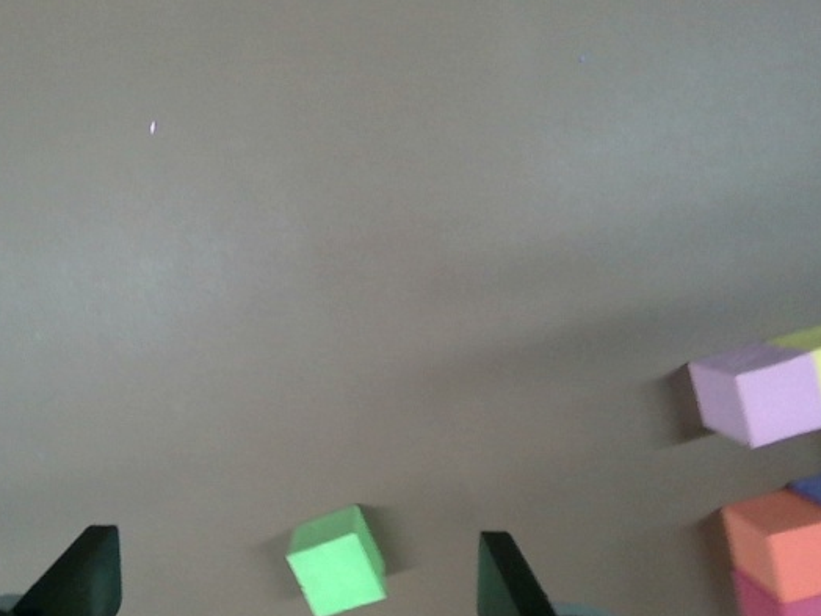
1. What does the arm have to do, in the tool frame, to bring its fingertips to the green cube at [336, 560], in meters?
0.008m to the right, then 0.148m down, then 0.309m forward
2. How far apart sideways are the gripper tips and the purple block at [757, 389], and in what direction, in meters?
0.330m to the right
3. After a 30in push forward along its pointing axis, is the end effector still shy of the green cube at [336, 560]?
no
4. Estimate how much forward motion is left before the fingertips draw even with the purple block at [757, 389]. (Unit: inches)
approximately 11.7in
